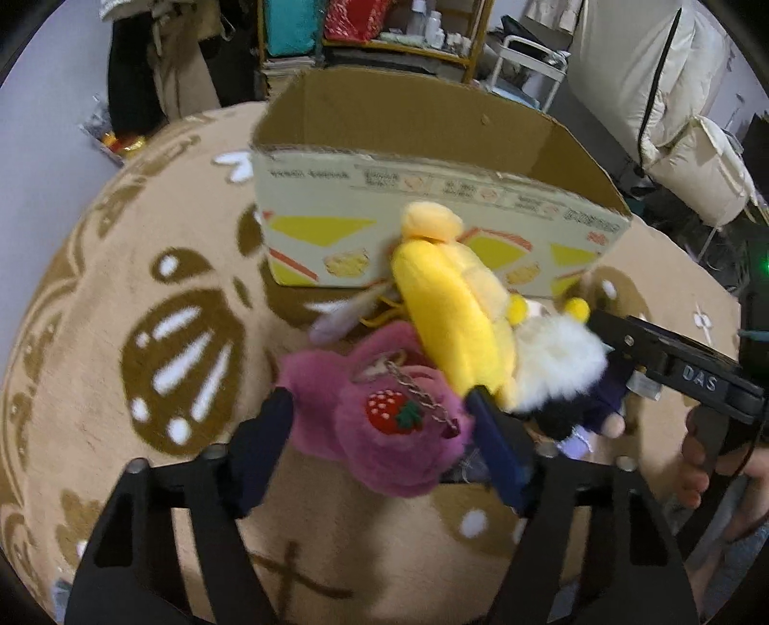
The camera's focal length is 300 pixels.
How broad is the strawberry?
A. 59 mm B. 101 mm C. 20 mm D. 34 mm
C
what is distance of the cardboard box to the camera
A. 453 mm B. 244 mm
B
